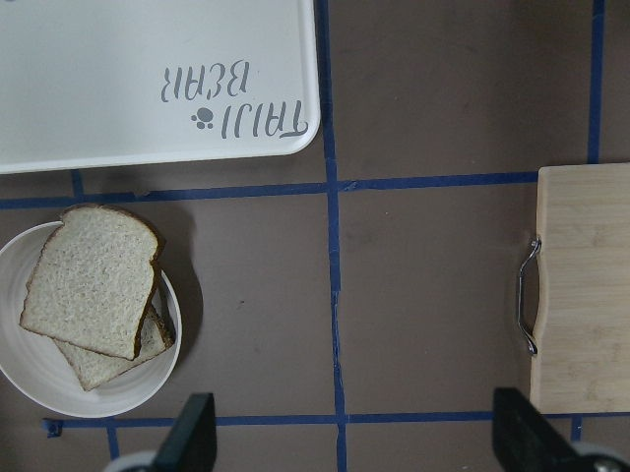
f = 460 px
Q1. The gripper needs to line up with the plate seen at x=40, y=383; what side-to-side move does that take? Answer in mm.
A1. 295 millimeters to the left

Q2. From the tips of the fingers, how far forward along the approach axis is the plate seen at x=40, y=383? Answer in mm.
A2. 295 millimeters

